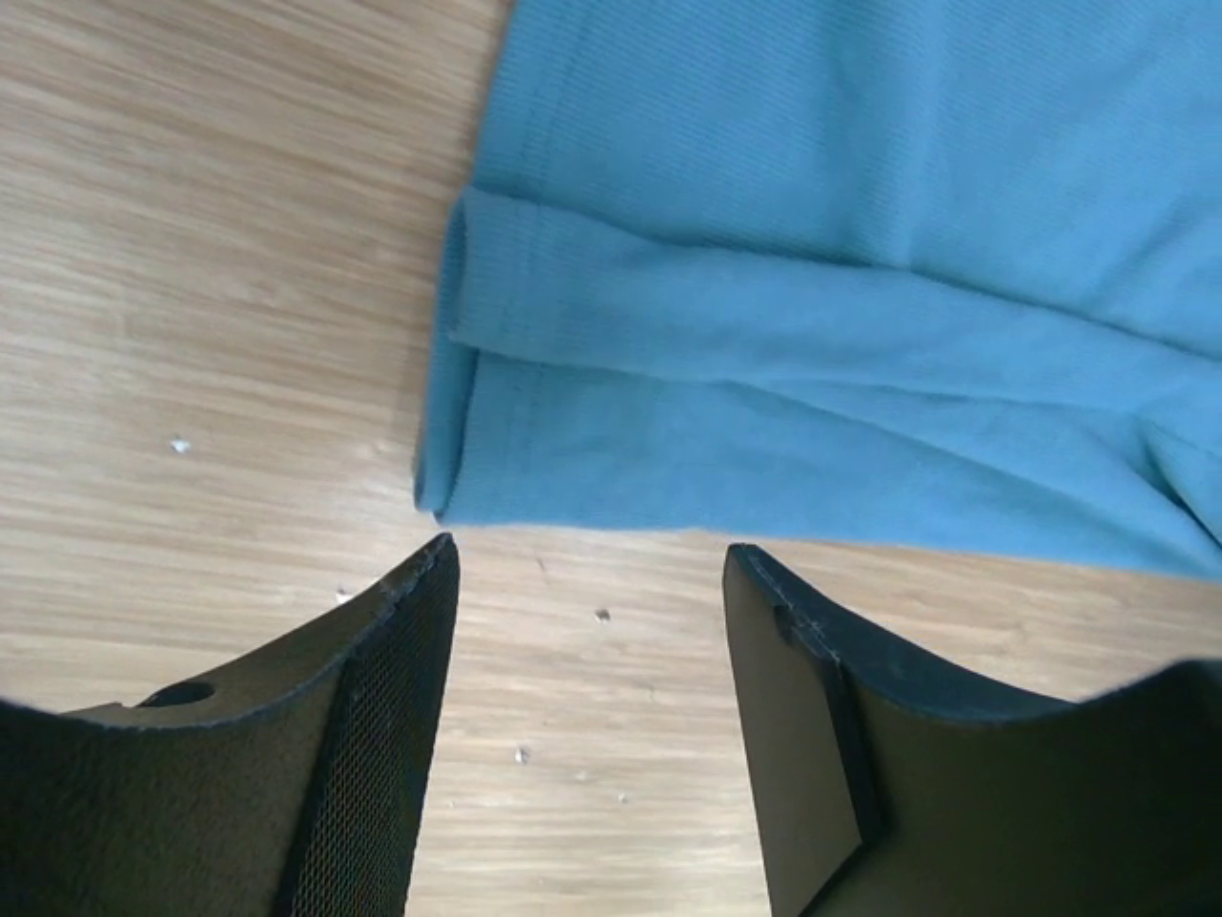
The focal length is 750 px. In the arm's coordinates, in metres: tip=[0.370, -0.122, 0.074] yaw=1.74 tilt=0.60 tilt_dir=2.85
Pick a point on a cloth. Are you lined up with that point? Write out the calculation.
Cloth: pixel (804, 268)
Spot straight below the gripper: (544, 476)
Error right in the image ≈ 0.070 m
Error up in the image ≈ 0.049 m
Image right, in the arm's axes = (cos(yaw), sin(yaw)) = (cos(1.74), sin(1.74)) = (-0.168, 0.986)
Image up, in the arm's axes = (-sin(yaw), cos(yaw)) = (-0.986, -0.168)
Move = error right * image right + error up * image up = 0.070 * (-0.168, 0.986) + 0.049 * (-0.986, -0.168) = (-0.060, 0.061) m
New position = tip + move = (0.370, -0.122) + (-0.060, 0.061) = (0.310, -0.061) m
Length of the move = sqrt((-0.060)^2 + 0.061^2) = 0.086 m
Lined up (within 0.02 m)? 0.086 >= 0.02, so no
